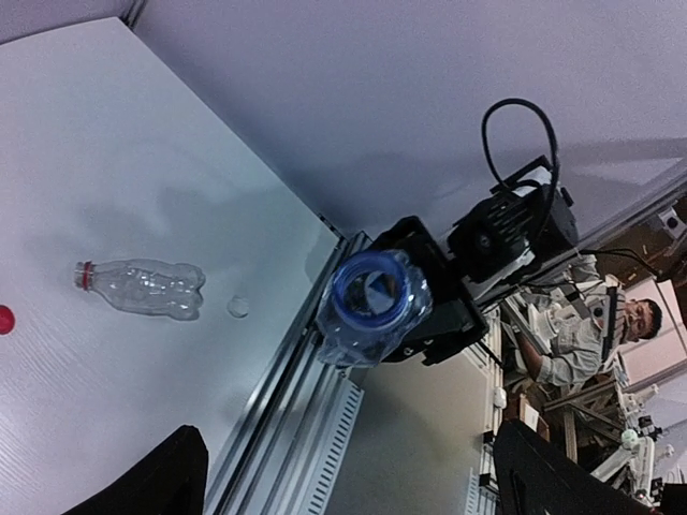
> From the camera, how far is the ribbed bottle @ (140, 287) (cm)?
39.7
> Estimate how far from the lens the point at (185, 405) is. Use cm.
39.1
> Next: the point at (465, 193) or the point at (563, 406), which is closer to the camera?
point at (465, 193)
> Tell me the distance between the point at (563, 406) and the ribbed bottle @ (140, 287). Use cm.
366.9
> Given the point at (198, 35) and the point at (180, 278), return the one farther from the camera.
point at (198, 35)
> How far from the camera would you say the point at (619, 53) is (cm)?
43.5
> How far back from the lens is the point at (341, 256) (cm)?
74.7
